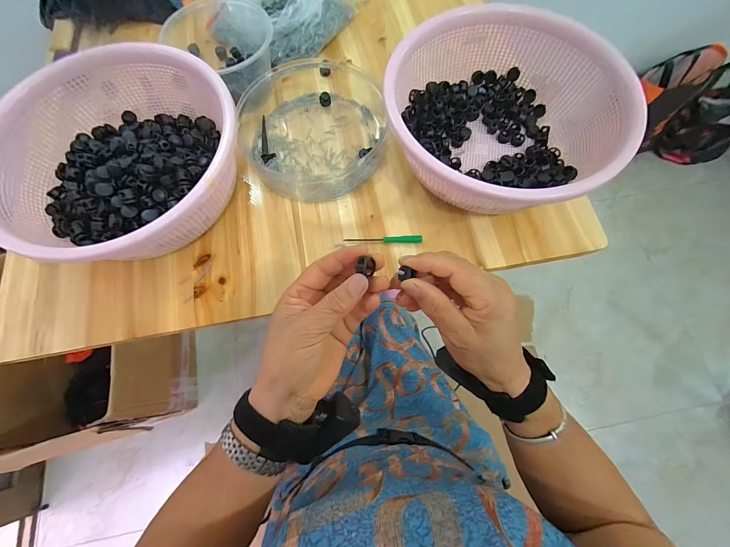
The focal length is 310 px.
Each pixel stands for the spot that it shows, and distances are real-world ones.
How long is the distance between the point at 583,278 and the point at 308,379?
1.267 m

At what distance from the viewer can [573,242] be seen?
392 mm

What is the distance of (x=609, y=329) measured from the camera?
112.4cm

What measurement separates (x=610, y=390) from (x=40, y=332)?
1534mm

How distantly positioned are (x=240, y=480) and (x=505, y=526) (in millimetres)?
202

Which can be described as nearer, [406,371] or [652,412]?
[406,371]

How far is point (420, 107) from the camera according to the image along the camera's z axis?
16.97 inches

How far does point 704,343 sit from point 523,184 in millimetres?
1343

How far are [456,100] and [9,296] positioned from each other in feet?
2.115

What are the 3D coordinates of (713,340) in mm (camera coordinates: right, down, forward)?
(1286, 246, 1134)

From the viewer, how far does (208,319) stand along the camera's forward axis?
37.1 cm

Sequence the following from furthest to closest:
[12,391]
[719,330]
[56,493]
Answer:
[719,330] → [56,493] → [12,391]

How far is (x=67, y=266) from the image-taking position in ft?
1.291

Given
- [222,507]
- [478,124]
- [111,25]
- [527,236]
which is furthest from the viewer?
[111,25]

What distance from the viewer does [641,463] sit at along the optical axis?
1.077 m

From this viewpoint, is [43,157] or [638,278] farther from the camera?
[638,278]

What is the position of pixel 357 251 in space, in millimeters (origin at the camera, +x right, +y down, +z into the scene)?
(-6, -18, 252)

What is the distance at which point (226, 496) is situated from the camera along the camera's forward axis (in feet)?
0.799

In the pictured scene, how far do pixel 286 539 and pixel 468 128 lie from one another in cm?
49.3

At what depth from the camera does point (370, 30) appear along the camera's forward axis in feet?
1.723

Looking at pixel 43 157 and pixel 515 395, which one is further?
pixel 43 157

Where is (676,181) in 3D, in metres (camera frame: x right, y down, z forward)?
(1.351, -0.399, 1.331)

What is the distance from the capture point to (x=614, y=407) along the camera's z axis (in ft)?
3.656
